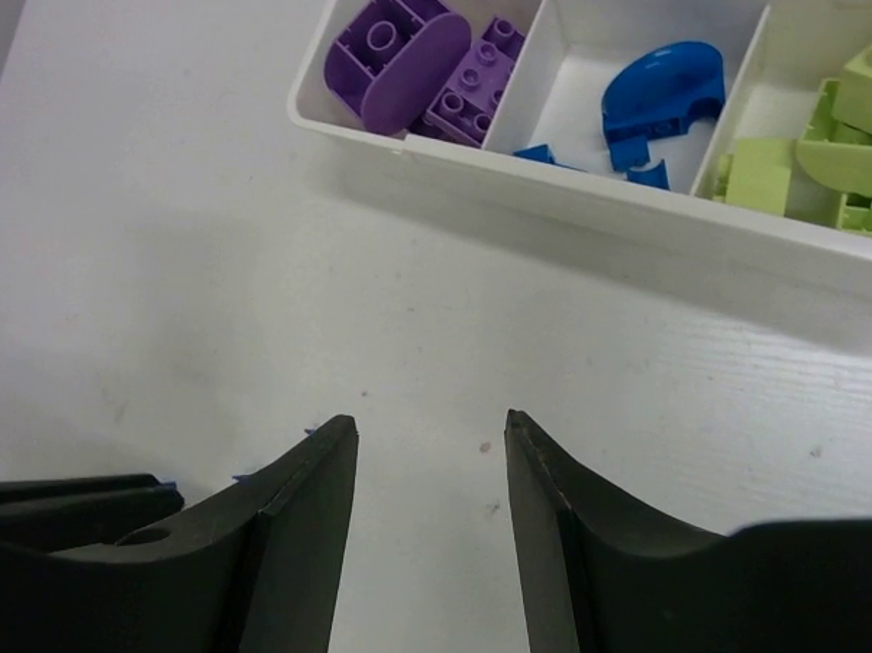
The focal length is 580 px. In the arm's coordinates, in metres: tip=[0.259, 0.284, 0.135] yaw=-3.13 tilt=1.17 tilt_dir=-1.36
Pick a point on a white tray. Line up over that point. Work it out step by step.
White tray: at (781, 47)
Where the gripper would land: (549, 453)
Gap right in the picture ≈ 0.108 m
Gap up in the picture ≈ 0.146 m
Picture right, in the arm's axes = (cos(yaw), sin(yaw)) = (cos(-3.13), sin(-3.13)) = (-1.000, -0.012)
Picture up, in the arm's axes = (-sin(yaw), cos(yaw)) = (0.012, -1.000)
Move = gap right * picture right + gap up * picture up = 0.108 * (-1.000, -0.012) + 0.146 * (0.012, -1.000) = (-0.106, -0.147) m
Target = tip + move = (0.259, 0.284) + (-0.106, -0.147) = (0.153, 0.137) m
Distance to move = sqrt((-0.106)^2 + (-0.147)^2) = 0.181 m
Already lined up (within 0.02 m)? 0.181 >= 0.02, so no
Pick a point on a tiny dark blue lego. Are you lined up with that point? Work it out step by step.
Tiny dark blue lego: at (671, 87)
Where the gripper would land: (549, 453)
Gap right in the picture ≈ 0.068 m
Gap up in the picture ≈ 0.137 m
Picture right, in the arm's axes = (cos(yaw), sin(yaw)) = (cos(-3.13), sin(-3.13)) = (-1.000, -0.012)
Picture up, in the arm's axes = (-sin(yaw), cos(yaw)) = (0.012, -1.000)
Move = gap right * picture right + gap up * picture up = 0.068 * (-1.000, -0.012) + 0.137 * (0.012, -1.000) = (-0.066, -0.138) m
Target = tip + move = (0.259, 0.284) + (-0.066, -0.138) = (0.193, 0.146) m
Distance to move = sqrt((-0.066)^2 + (-0.138)^2) = 0.153 m
Lined up (within 0.02 m)? 0.153 >= 0.02, so no
